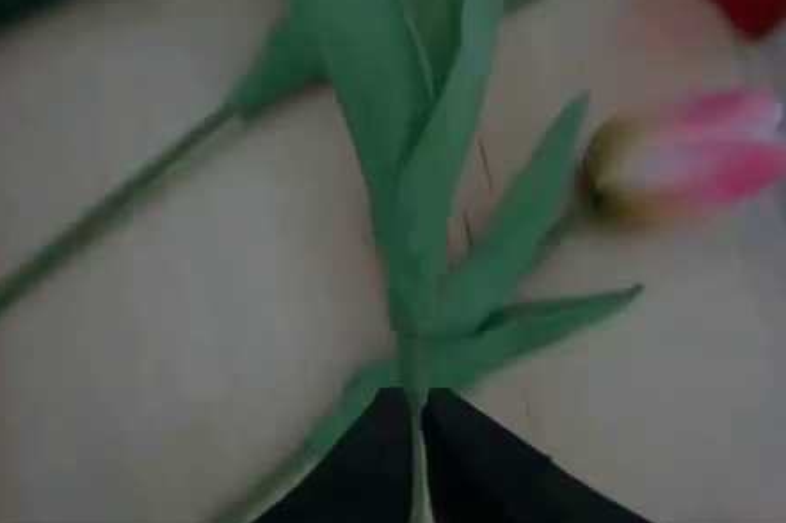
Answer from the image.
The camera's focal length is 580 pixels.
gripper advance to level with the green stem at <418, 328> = 5.1 cm
